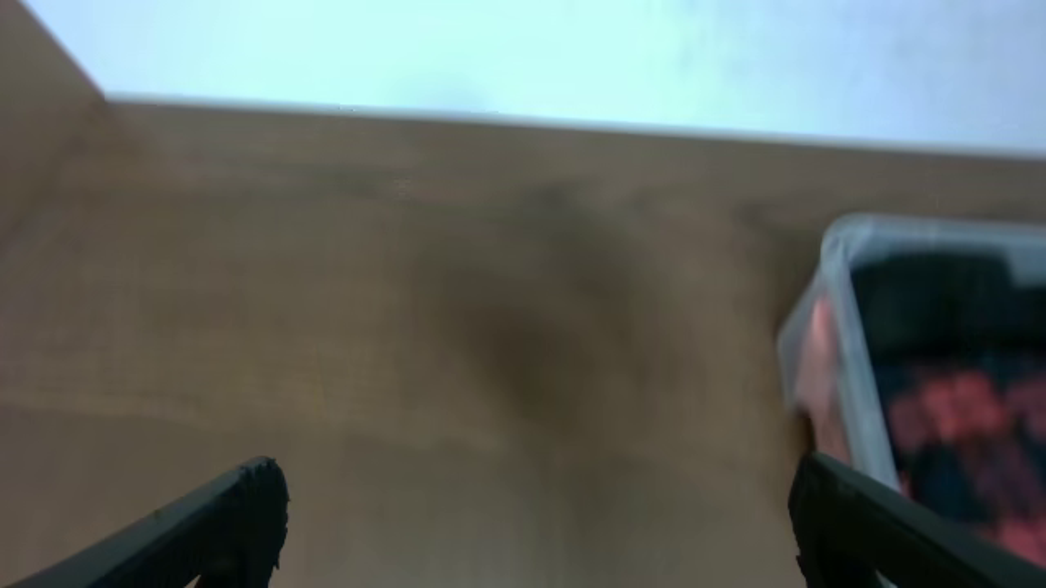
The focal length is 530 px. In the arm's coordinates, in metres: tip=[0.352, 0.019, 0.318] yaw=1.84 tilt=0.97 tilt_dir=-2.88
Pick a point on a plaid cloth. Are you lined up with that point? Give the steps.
Plaid cloth: pixel (965, 407)
Spot straight below the gripper: (517, 564)
Gap right in the image ~ 0.250 m
Gap up in the image ~ 0.075 m
Image right, in the arm's axes = (cos(yaw), sin(yaw)) = (cos(1.84), sin(1.84)) = (-0.266, 0.964)
Image up, in the arm's axes = (-sin(yaw), cos(yaw)) = (-0.964, -0.266)
Move = gap right * image right + gap up * image up = 0.250 * (-0.266, 0.964) + 0.075 * (-0.964, -0.266) = (-0.139, 0.221) m
Target = tip + move = (0.352, 0.019) + (-0.139, 0.221) = (0.213, 0.240) m
Length of the move = sqrt((-0.139)**2 + 0.221**2) = 0.261 m
Lined up (within 0.02 m)? 0.261 >= 0.02, so no
